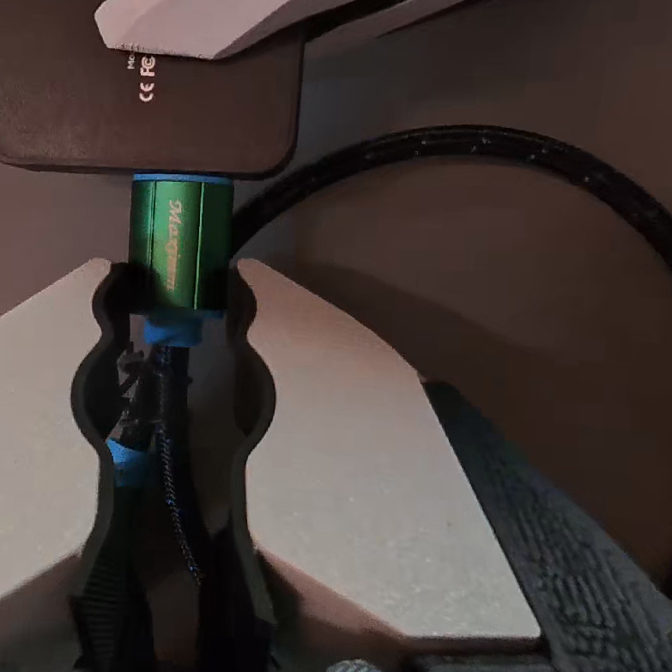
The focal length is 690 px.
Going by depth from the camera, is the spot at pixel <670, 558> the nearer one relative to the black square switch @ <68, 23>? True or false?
false
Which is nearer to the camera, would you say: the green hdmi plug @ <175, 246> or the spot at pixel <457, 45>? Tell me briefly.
the green hdmi plug @ <175, 246>
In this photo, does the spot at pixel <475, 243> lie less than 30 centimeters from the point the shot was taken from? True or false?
true
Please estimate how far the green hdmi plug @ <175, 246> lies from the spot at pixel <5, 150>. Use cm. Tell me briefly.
About 3.6 centimeters apart.
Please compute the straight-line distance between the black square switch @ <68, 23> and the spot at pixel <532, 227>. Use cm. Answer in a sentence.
I'd say 11.8 centimeters.
